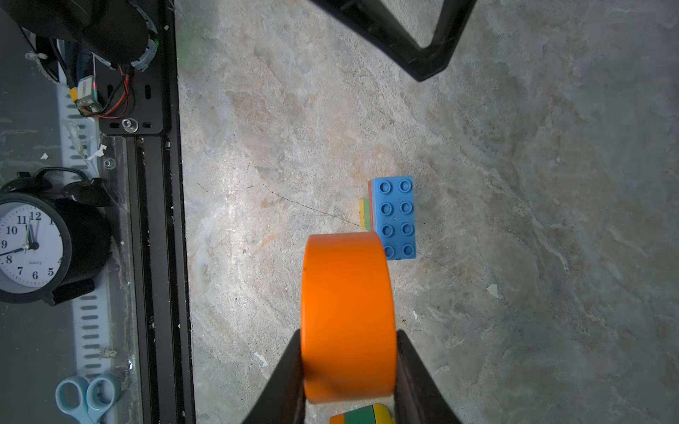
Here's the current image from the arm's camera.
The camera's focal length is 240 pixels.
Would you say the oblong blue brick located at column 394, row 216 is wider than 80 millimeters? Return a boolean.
False
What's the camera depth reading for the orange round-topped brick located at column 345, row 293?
82 millimeters
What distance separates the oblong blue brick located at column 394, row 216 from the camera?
192 millimeters
